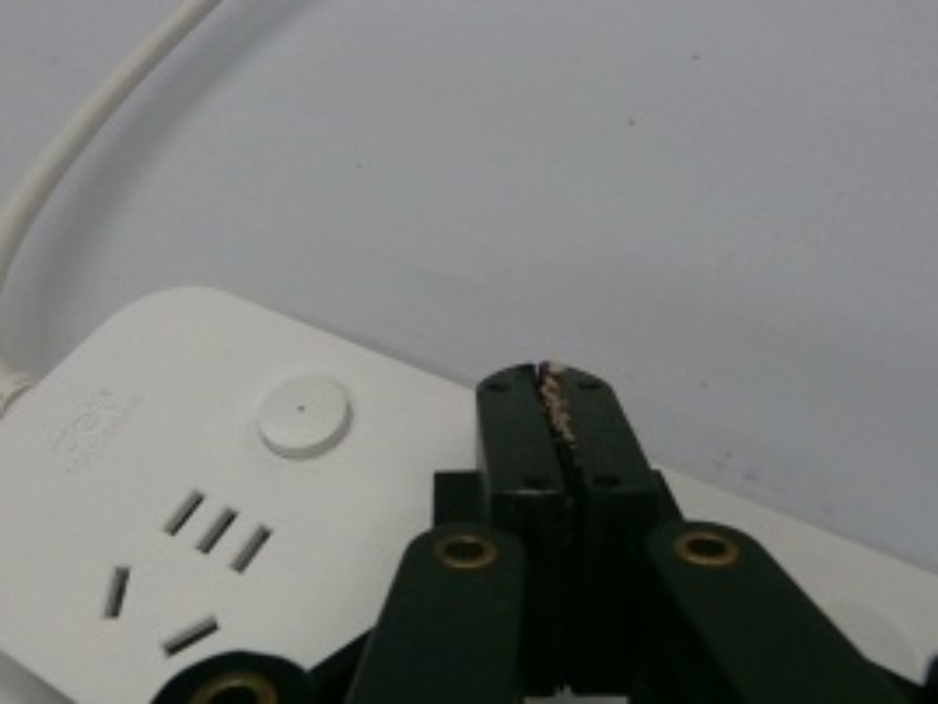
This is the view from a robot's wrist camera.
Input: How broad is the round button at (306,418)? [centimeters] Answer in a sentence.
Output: The estimated width of the round button at (306,418) is 1.4 centimeters.
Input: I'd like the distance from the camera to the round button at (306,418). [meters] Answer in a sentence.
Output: In this image, the depth of the round button at (306,418) is roughly 0.118 meters.
